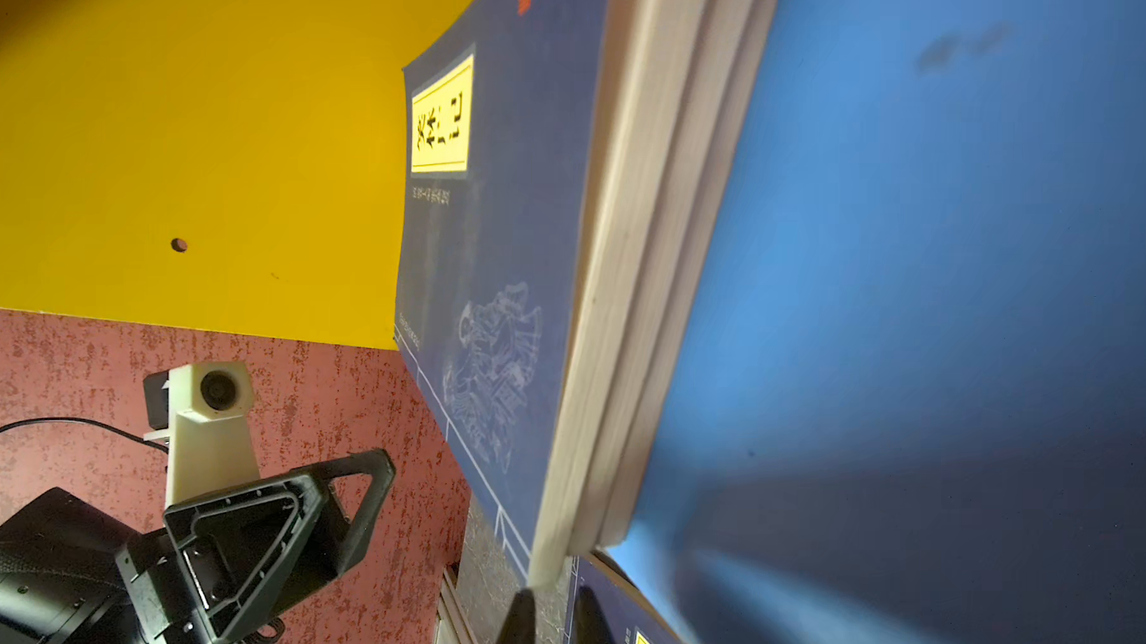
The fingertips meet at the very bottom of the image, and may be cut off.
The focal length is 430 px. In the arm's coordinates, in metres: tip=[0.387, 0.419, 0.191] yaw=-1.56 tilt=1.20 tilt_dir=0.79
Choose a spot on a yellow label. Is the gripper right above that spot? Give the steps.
Yellow label: at (441, 109)
Going straight down, the gripper lands at: (636, 600)
Offset right in the image: about -0.043 m
Offset up in the image: about 0.155 m
Image right, in the arm's axes = (cos(yaw), sin(yaw)) = (cos(-1.56), sin(-1.56)) = (0.011, -1.000)
Image up, in the arm's axes = (-sin(yaw), cos(yaw)) = (1.000, 0.011)
Move = offset right * image right + offset up * image up = -0.043 * (0.011, -1.000) + 0.155 * (1.000, 0.011) = (0.155, 0.045) m
Goal = tip + move = (0.387, 0.419) + (0.155, 0.045) = (0.542, 0.464) m
Distance to move = sqrt(0.155^2 + 0.045^2) = 0.161 m
Lined up (within 0.02 m)? 0.161 >= 0.02, so no
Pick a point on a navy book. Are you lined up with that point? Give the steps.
Navy book: at (500, 86)
Going straight down, the gripper lands at: (636, 600)
Offset right in the image: about 0.006 m, ignoring height (the point only appears left of the landing spot because of the viewpoint)
Offset up in the image: about 0.121 m
Image right, in the arm's axes = (cos(yaw), sin(yaw)) = (cos(-1.56), sin(-1.56)) = (0.011, -1.000)
Image up, in the arm's axes = (-sin(yaw), cos(yaw)) = (1.000, 0.011)
Move = offset right * image right + offset up * image up = 0.006 * (0.011, -1.000) + 0.121 * (1.000, 0.011) = (0.121, -0.005) m
Goal = tip + move = (0.387, 0.419) + (0.121, -0.005) = (0.508, 0.414) m
Distance to move = sqrt(0.121^2 + (-0.005)^2) = 0.121 m
Lined up (within 0.02 m)? 0.121 >= 0.02, so no
